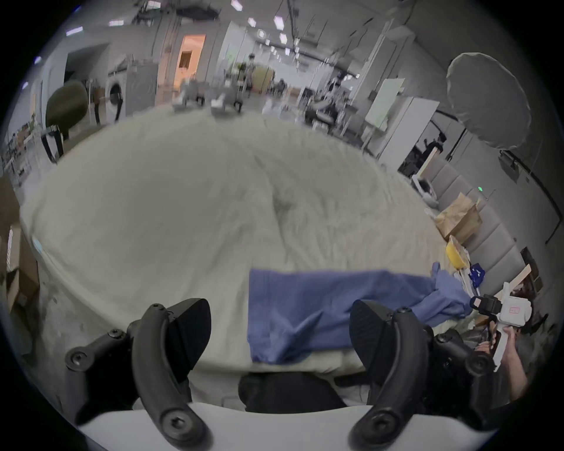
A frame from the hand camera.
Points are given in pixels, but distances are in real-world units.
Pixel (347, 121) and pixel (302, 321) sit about 4.700 m from each other.
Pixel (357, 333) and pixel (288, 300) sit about 0.106 m from each other.
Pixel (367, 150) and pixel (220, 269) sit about 4.653 m from each other.
